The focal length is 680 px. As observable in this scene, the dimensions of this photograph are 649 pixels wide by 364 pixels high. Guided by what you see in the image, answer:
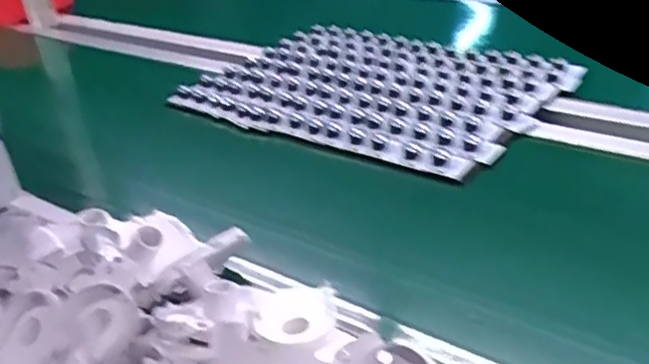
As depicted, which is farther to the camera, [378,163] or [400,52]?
[400,52]

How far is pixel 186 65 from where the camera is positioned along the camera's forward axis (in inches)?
68.63

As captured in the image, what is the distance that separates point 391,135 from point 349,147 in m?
0.052

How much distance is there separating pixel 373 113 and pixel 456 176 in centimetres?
17.3

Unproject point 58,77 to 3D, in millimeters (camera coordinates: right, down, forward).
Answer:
(-561, -221, 1435)

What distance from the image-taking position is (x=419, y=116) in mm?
838

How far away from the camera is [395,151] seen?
0.777 meters

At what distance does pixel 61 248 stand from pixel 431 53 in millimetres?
601

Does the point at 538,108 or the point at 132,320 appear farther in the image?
the point at 538,108

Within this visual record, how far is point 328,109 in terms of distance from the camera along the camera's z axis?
2.890 ft

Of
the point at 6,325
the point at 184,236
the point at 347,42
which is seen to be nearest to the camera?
the point at 6,325

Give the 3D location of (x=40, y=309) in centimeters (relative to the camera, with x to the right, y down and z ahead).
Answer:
(-21.3, 9.6, 51.1)

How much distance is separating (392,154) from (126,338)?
0.373 metres

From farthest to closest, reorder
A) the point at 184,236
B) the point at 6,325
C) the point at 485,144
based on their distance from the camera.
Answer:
the point at 485,144 → the point at 184,236 → the point at 6,325

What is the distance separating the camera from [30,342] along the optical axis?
19.64 inches

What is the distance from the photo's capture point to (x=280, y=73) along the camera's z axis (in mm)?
1000

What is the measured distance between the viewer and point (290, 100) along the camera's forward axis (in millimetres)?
913

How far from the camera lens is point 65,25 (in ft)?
4.461

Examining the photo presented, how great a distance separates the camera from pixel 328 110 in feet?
2.886

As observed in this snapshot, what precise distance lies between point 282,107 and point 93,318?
1.398ft

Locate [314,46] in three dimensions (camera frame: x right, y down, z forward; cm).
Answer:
(-1.6, -21.2, 106.2)

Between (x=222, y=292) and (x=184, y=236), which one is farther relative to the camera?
(x=184, y=236)
